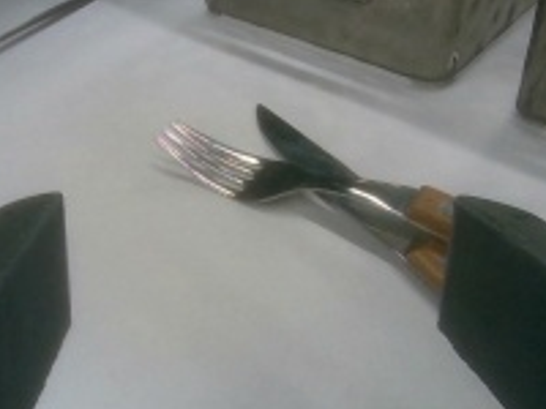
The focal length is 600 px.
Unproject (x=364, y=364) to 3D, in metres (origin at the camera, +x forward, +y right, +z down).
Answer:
(0.176, 0.026, 0.046)

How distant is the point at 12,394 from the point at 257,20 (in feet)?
0.878

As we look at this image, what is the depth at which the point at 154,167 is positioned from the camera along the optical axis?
0.804 ft

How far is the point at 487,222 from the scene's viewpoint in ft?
0.300

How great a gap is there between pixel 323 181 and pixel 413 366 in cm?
7.4

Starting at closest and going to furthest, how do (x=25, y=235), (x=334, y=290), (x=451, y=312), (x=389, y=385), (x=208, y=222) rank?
(x=25, y=235), (x=451, y=312), (x=389, y=385), (x=334, y=290), (x=208, y=222)

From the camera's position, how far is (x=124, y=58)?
310mm

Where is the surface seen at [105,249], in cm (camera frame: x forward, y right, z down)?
(21.4, -6.2, 1.7)

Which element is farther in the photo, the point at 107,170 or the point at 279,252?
the point at 107,170

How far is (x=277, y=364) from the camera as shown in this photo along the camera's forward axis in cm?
17.8

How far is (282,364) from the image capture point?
177mm

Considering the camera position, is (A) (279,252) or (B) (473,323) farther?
(A) (279,252)

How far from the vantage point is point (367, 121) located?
253 mm

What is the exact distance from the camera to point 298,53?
0.968 feet

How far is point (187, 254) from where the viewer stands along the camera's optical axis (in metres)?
0.210

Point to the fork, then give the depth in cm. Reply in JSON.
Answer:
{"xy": [225, 164], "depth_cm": 24.1}

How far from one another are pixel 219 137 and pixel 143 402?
122 millimetres

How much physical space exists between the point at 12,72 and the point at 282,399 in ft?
0.795
